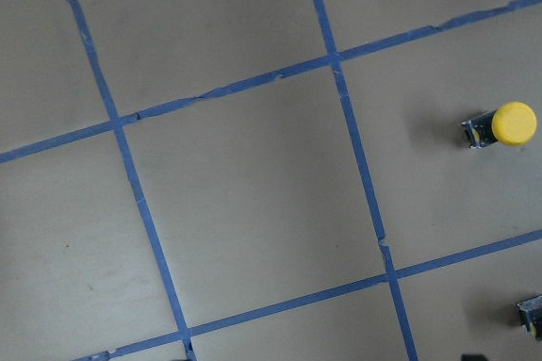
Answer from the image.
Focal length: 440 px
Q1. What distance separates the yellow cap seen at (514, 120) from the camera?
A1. Roughly 15 inches.

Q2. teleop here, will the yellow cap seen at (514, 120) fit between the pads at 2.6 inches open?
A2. Yes.

